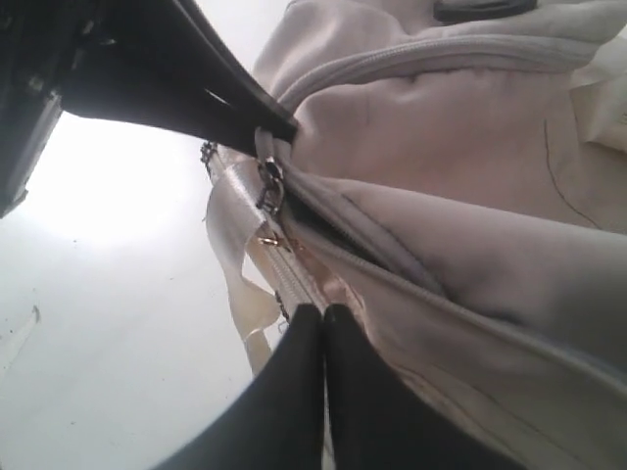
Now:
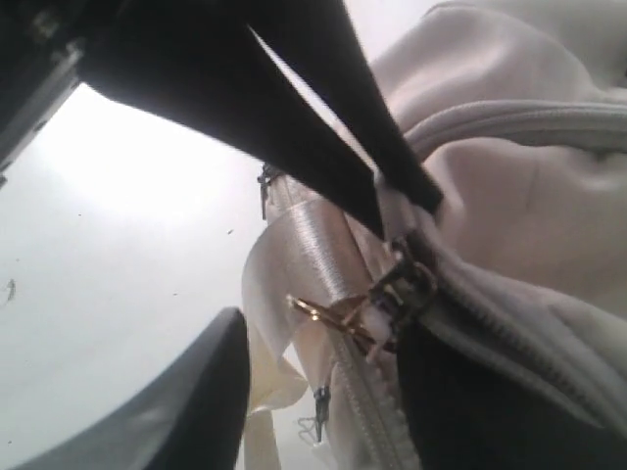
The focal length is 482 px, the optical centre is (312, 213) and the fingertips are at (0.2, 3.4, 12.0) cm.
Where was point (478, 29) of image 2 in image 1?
[319, 13]
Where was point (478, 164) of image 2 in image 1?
[330, 105]
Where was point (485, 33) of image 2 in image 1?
[323, 15]
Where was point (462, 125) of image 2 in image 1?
[317, 82]
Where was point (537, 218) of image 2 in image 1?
[375, 131]
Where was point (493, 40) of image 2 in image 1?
[329, 18]
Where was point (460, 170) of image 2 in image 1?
[318, 112]
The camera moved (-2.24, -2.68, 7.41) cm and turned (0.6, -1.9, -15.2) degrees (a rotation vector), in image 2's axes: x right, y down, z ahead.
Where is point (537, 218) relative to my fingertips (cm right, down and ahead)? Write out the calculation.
Same point in image 1: (375, 131)
Lens distortion: small
Without the rotation = (375, 131) rotated by (-0.6, 1.9, 15.2) degrees = (410, 157)
Parallax in x = 410 - 537 = -127 px
Pixels from centre = 410 - 312 = 98 px
Depth = (focal length × move right - pixels from centre × move ahead) / parallax = (482 × (-2.24) - 98 × 7.41) / (-127) = (-1079.68 - 726.18) / (-127) = -1805.86 / (-127) = 14.2 cm
Right of the camera = (x - centre x) × depth / focal length = (537 - 312) × 14.2 / 482 = 6.6 cm
Down from the camera = (y - centre y) × depth / focal length = (218 - 213) × 14.2 / 482 = 0.1 cm
From the fingertips = (right, down, depth) - fingertips = (6.6, 0.1, 14.2) - (0.2, 3.4, 12.0) = (6.4, -3.3, 2.2) cm
Between the fingers? no
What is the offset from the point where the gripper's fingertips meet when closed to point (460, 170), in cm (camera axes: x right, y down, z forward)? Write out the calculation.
Same point in image 1: (318, 112)
Lens distortion: small
Without the rotation = (318, 112) rotated by (-0.6, 1.9, 15.2) degrees = (359, 124)
Parallax in x = 359 - 460 = -101 px
Pixels from centre = 359 - 312 = 47 px
Depth = (focal length × move right - pixels from centre × move ahead) / parallax = (482 × (-2.24) - 47 × 7.41) / (-101) = (-1079.68 - 348.27) / (-101) = -1427.95 / (-101) = 14.1 cm
Right of the camera = (x - centre x) × depth / focal length = (460 - 312) × 14.1 / 482 = 4.3 cm
Down from the camera = (y - centre y) × depth / focal length = (170 - 213) × 14.1 / 482 = -1.3 cm
From the fingertips = (right, down, depth) - fingertips = (4.3, -1.3, 14.1) - (0.2, 3.4, 12.0) = (4.1, -4.7, 2.1) cm
Between the fingers? no
